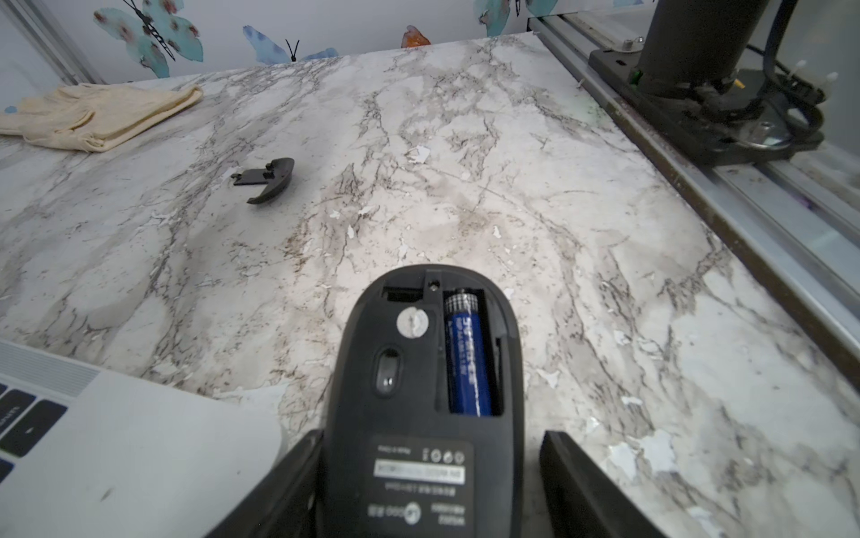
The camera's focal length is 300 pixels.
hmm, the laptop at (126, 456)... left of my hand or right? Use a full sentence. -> Relative to my fingers, the laptop at (126, 456) is on my left.
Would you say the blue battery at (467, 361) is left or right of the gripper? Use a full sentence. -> Compared with the jaws, the blue battery at (467, 361) is off to the right.
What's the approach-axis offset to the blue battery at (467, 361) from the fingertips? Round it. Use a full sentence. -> In the pointing direction, the distance still to close between the jaws and the blue battery at (467, 361) is 1 cm.
